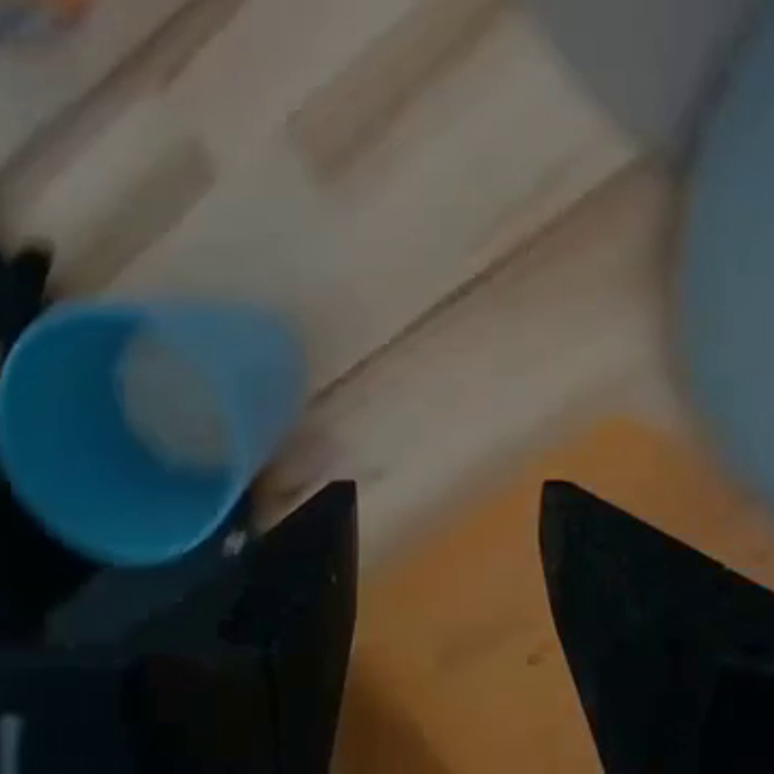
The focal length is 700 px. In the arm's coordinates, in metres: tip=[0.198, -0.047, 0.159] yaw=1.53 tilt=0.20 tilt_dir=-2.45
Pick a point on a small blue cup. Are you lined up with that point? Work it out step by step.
Small blue cup: at (138, 426)
Going straight down, the gripper lands at: (479, 352)
Offset right in the image ≈ -0.149 m
Offset up in the image ≈ -0.035 m
Image right, in the arm's axes = (cos(yaw), sin(yaw)) = (cos(1.53), sin(1.53)) = (0.041, 0.999)
Image up, in the arm's axes = (-sin(yaw), cos(yaw)) = (-0.999, 0.041)
Move = offset right × image right + offset up × image up = -0.149 × (0.041, 0.999) + (-0.035) × (-0.999, 0.041) = (0.029, -0.150) m
Goal = tip + move = (0.198, -0.047) + (0.029, -0.150) = (0.227, -0.197) m
Length of the move = √(0.029² + (-0.150)²) = 0.153 m
Lined up (within 0.02 m)? 0.153 ≥ 0.02, so no
